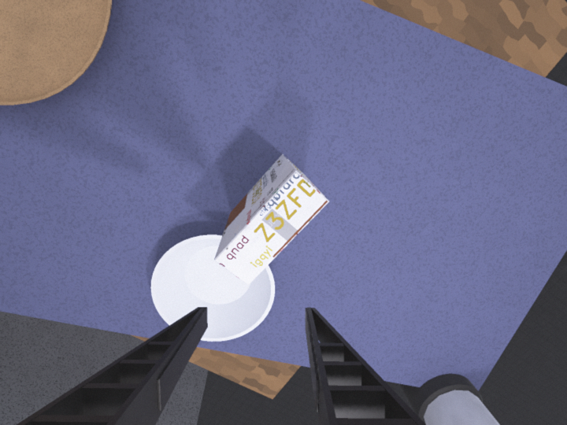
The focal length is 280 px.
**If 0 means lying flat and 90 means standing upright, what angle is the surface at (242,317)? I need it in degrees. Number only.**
56

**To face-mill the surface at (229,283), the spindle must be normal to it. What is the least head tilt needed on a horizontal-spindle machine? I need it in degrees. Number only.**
90

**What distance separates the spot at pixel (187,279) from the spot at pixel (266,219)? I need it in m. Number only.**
0.172

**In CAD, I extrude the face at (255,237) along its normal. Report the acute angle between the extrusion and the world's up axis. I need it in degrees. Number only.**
0

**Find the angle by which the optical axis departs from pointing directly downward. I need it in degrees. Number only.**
18

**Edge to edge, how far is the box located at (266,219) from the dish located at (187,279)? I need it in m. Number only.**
0.004

